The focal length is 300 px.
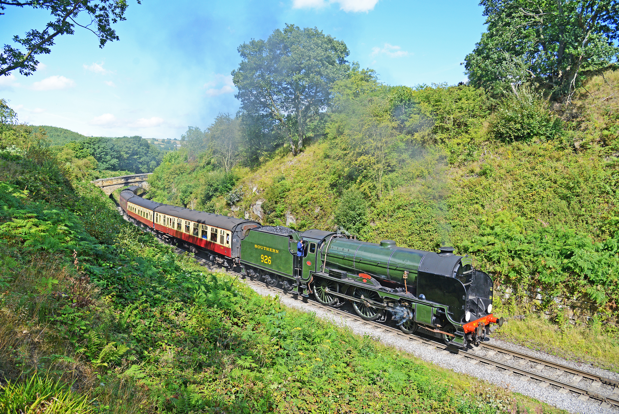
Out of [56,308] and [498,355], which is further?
[498,355]

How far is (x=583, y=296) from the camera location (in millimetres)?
10781

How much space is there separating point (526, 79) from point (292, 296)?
20016 millimetres

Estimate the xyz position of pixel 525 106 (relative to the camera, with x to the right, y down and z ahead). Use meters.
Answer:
(12.58, -5.84, 17.52)

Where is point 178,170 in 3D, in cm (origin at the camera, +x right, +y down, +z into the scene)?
(-2212, -611, 5091)

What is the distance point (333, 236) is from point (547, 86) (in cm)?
1845

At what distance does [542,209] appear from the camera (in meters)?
13.9

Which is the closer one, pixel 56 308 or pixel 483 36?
pixel 56 308

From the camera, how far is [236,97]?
118 feet

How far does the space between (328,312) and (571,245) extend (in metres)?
9.83

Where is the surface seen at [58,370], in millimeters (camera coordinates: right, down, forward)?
(-3558, 2312, 4262)

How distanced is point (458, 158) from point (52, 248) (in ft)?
65.1

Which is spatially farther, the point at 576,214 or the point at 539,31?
the point at 539,31

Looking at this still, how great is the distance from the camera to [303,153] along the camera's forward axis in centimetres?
3378

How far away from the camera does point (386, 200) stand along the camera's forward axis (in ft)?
63.2

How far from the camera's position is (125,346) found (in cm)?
547

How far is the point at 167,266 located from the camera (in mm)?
10883

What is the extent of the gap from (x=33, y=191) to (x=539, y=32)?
29.4 metres

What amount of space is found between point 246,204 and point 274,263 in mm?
16291

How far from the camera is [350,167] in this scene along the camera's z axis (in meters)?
22.0

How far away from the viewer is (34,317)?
5047mm

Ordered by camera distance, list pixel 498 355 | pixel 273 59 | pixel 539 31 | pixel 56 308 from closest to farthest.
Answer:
pixel 56 308
pixel 498 355
pixel 539 31
pixel 273 59

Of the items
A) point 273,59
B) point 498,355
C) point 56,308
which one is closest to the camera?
point 56,308
